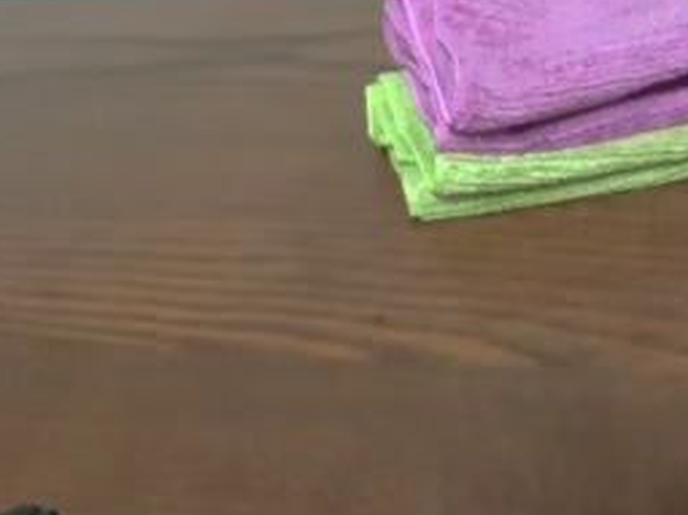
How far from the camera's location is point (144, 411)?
12.99 inches

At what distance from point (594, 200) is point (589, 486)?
0.500 feet

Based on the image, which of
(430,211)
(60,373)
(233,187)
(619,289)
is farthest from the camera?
(233,187)

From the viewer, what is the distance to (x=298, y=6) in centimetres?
60.5

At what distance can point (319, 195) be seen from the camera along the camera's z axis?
16.55 inches

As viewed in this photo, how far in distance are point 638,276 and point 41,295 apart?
0.252 m

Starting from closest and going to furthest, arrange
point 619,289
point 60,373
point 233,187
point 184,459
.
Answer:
point 184,459
point 619,289
point 60,373
point 233,187

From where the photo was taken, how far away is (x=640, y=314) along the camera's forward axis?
32.0 centimetres

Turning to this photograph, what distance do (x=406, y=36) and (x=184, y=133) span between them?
154 millimetres

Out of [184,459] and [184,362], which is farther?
[184,362]

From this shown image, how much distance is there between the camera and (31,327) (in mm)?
379

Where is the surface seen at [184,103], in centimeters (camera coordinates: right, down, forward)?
(-8.8, -8.8, 51.7)

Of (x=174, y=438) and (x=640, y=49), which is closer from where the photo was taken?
(x=174, y=438)

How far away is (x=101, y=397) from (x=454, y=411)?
0.435ft

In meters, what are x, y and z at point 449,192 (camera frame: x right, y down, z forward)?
(0.045, -0.027, 0.369)

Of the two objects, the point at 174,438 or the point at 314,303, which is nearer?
the point at 174,438

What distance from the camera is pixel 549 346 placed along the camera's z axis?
317 mm

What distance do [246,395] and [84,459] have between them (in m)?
0.058

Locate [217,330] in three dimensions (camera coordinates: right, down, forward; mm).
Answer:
(-49, 29, 358)

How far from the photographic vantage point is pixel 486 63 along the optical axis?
1.170 feet

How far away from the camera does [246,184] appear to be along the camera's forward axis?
438 millimetres

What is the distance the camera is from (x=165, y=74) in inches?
21.79

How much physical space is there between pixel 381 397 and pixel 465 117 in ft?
0.387
